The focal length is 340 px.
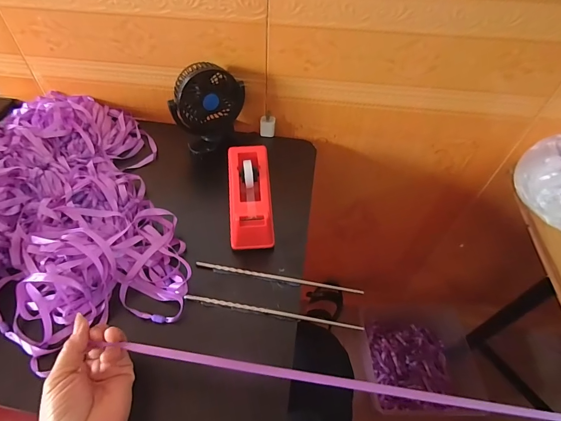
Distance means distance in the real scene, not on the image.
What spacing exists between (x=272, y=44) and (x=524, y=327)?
123.6 centimetres

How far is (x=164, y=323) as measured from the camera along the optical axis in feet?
1.34

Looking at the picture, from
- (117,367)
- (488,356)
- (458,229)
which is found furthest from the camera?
(488,356)

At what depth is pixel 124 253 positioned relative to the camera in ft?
1.39

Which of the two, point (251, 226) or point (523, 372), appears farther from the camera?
point (523, 372)

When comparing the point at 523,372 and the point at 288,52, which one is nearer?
the point at 288,52

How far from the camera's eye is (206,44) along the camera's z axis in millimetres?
556

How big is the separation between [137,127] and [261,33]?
0.950ft

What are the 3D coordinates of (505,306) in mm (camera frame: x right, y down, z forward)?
(596, 256, 944)

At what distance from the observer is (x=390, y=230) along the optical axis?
0.89 m

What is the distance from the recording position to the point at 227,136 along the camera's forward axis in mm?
646

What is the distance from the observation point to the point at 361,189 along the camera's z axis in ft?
2.55

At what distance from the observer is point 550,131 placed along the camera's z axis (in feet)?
2.22

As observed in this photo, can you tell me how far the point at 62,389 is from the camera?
281 mm

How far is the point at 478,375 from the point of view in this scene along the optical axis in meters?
1.01

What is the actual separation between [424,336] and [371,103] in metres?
0.86

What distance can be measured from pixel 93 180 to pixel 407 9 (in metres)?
0.51

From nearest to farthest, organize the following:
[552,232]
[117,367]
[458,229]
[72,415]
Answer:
[72,415]
[117,367]
[552,232]
[458,229]

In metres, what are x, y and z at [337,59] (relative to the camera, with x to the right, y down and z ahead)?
(0.090, -0.244, 0.553)

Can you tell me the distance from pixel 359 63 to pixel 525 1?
217mm

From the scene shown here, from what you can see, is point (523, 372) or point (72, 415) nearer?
point (72, 415)

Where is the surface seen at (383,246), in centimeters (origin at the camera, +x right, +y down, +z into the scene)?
(27.5, 9.8, 93.7)

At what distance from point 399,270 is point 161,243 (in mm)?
775
